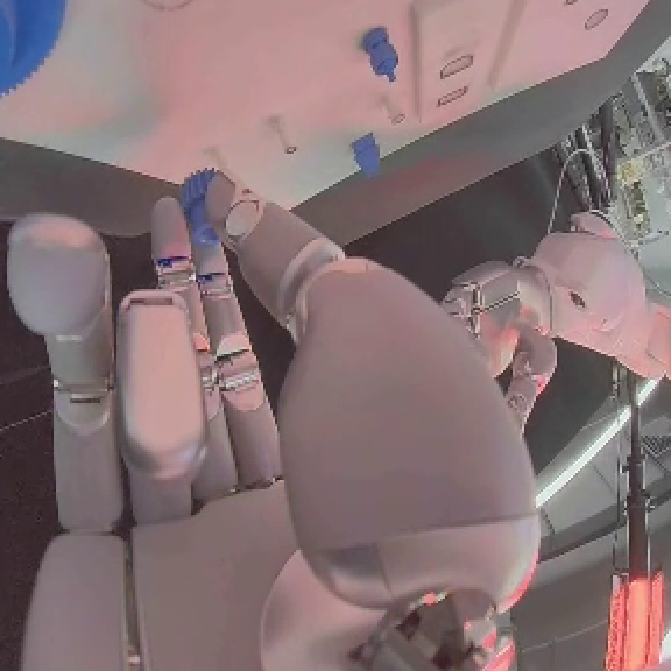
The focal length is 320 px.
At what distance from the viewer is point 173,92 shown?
0.107 metres

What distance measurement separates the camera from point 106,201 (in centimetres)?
15.5

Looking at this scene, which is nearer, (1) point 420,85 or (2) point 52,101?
(2) point 52,101

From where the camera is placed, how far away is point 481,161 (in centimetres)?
45.6

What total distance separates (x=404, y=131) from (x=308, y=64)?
0.145 m

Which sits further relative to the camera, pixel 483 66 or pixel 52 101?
pixel 483 66

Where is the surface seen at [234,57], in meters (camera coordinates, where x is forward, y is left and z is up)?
(0.107, 0.041, 0.095)

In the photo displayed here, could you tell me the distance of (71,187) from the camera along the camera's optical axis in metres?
0.123

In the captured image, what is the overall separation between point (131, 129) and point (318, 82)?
3.93 inches

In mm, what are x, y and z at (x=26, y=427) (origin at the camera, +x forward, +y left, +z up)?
(396, 568, -157)

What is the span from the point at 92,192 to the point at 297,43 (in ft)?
0.439

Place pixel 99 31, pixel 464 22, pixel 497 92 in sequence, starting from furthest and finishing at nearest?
pixel 497 92 > pixel 464 22 > pixel 99 31

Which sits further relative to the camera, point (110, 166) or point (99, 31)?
point (110, 166)

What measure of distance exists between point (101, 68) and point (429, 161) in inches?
14.39

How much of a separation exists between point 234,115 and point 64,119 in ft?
0.283

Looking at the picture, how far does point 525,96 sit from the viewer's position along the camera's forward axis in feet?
0.841

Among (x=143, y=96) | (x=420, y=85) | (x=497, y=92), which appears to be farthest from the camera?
(x=497, y=92)

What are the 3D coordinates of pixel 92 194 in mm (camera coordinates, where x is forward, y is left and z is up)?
(140, 142, 65)

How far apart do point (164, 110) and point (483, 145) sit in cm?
40.4

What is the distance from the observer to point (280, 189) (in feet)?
0.872

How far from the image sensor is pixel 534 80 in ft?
0.719

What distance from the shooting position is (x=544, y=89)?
250mm

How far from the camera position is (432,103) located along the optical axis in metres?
0.201
